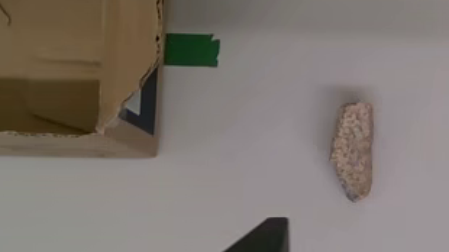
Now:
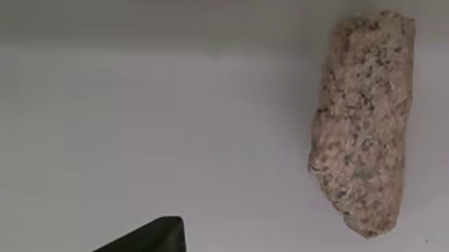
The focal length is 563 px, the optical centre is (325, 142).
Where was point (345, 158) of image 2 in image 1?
[344, 154]
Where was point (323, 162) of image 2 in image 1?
[335, 155]
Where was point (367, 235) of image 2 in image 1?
[354, 197]
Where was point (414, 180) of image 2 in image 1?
[377, 179]
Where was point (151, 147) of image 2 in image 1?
[260, 162]
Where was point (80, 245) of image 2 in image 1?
[224, 206]
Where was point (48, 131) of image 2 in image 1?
[215, 154]
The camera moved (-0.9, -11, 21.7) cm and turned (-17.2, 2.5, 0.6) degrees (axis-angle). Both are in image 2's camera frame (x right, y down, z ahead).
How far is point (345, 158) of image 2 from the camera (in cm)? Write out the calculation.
In image 1: (344, 154)
Lens distortion: small
With the camera's turn undone = (344, 154) rotated by (17.2, -2.5, -0.6) degrees = (319, -19)
Disparity in y = -19 − 158 = -177 px
Pixels from centre = -19 − 142 = -161 px
Depth = (focal length × move down − pixels from centre × move ahead) ÷ disparity = (563 × (-11) − (-161) × 21.7) ÷ (-177) = (-6193 − (-3493.7)) ÷ (-177) = -2699.3 ÷ (-177) = 15.3 cm
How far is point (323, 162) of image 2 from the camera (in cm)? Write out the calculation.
In image 1: (335, 155)
Lens distortion: small
With the camera's turn undone = (335, 155) rotated by (17.2, -2.5, -0.6) degrees = (309, -18)
Disparity in y = -18 − 162 = -180 px
Pixels from centre = -18 − 142 = -160 px
Depth = (focal length × move down − pixels from centre × move ahead) ÷ disparity = (563 × (-11) − (-160) × 21.7) ÷ (-180) = (-6193 − (-3472)) ÷ (-180) = -2721 ÷ (-180) = 15.1 cm
